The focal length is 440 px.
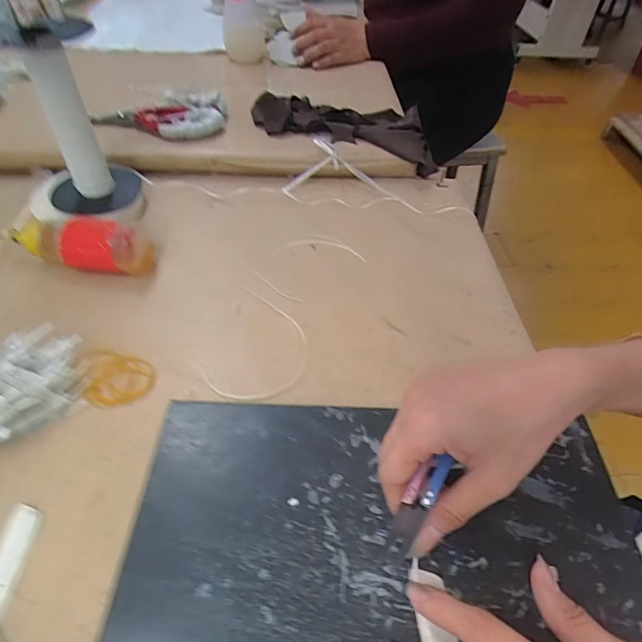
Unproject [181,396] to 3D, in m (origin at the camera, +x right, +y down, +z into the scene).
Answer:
(-0.112, 0.061, 0.351)

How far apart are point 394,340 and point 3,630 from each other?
12.77 inches

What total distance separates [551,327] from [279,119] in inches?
51.23

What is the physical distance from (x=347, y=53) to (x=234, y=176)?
40.1 cm

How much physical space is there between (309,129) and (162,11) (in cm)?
92.5

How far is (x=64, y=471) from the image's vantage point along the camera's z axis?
303 millimetres

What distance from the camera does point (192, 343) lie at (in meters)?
0.385

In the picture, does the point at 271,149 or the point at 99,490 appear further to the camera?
the point at 271,149

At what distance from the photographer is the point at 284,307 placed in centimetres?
41.1

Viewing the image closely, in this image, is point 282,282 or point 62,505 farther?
point 282,282

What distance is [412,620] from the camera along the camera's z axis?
0.235 metres

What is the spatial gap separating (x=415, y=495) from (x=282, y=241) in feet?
1.039

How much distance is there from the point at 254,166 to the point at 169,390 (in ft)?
1.102

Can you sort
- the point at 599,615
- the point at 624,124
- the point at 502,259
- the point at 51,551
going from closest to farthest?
the point at 599,615, the point at 51,551, the point at 502,259, the point at 624,124

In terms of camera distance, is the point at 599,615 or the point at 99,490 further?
the point at 99,490

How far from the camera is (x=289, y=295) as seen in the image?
0.425m

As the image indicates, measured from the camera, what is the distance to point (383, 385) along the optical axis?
1.186 feet

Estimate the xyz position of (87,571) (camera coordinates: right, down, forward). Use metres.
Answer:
(-0.142, 0.152, 0.266)

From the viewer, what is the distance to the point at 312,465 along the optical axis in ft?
0.952

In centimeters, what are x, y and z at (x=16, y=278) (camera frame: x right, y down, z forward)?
(-30.3, -4.2, 43.7)

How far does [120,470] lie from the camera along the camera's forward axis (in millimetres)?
308

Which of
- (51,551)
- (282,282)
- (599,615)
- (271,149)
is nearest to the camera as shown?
(599,615)

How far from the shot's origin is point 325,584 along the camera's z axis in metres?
0.245
